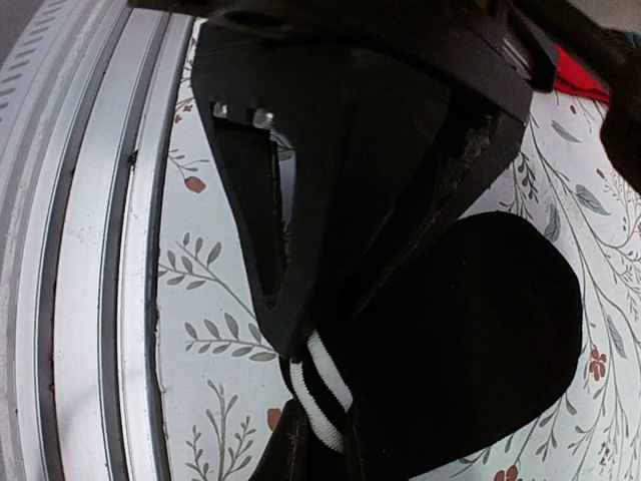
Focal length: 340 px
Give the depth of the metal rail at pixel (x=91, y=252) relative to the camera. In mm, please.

106 mm

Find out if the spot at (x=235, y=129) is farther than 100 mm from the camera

No

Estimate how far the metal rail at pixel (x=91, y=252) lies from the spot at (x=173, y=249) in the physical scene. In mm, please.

34 mm

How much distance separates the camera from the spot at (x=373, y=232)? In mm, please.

61 mm

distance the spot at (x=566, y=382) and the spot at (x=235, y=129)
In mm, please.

157 mm

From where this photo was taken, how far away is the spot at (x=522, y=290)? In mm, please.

120 mm

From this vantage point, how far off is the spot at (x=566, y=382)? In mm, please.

111 mm

